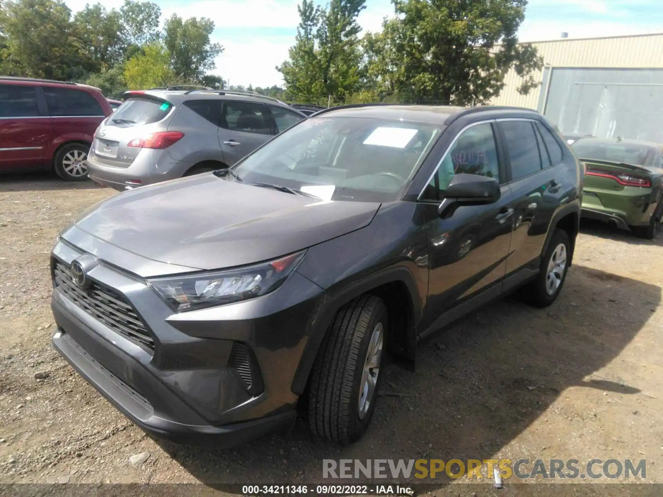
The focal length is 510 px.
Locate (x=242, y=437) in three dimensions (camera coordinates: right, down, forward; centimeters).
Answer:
(-36, 77, 207)

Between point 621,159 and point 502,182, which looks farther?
point 621,159

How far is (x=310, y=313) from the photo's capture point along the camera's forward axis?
6.97ft

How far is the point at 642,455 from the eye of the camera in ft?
9.09

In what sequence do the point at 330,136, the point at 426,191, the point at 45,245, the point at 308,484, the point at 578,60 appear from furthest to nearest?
the point at 578,60, the point at 45,245, the point at 330,136, the point at 426,191, the point at 308,484

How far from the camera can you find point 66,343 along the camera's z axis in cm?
257

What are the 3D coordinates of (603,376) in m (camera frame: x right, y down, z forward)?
(1.93, 0.90, 3.58)

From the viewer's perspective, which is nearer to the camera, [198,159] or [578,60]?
[198,159]

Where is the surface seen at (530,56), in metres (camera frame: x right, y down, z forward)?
(10.04, -9.71, 25.52)

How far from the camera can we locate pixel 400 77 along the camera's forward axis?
2544 cm

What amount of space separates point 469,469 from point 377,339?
794 millimetres

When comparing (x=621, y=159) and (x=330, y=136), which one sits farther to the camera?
(x=621, y=159)

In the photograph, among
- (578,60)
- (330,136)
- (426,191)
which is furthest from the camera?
(578,60)

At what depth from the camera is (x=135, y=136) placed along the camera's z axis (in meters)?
6.01

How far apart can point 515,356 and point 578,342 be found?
0.69 meters

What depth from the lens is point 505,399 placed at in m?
3.19

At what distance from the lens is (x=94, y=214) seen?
267cm

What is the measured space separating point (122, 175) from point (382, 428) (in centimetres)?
453

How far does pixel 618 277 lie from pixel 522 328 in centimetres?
237

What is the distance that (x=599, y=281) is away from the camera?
569 cm

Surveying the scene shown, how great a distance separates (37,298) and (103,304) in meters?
2.23

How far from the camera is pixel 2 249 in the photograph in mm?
5137

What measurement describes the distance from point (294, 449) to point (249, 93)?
601cm
